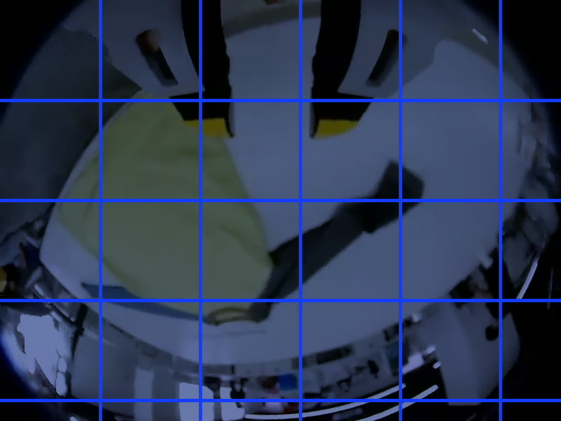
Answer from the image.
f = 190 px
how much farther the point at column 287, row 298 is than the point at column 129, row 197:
0.184 m
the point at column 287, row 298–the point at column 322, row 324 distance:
0.242 m
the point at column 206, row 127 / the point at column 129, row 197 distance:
0.175 m
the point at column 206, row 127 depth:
0.080 m
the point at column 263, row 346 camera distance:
0.601 m
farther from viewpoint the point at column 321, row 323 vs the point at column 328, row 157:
the point at column 321, row 323
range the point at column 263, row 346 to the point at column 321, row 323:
0.284 m
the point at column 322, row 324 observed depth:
0.494 m
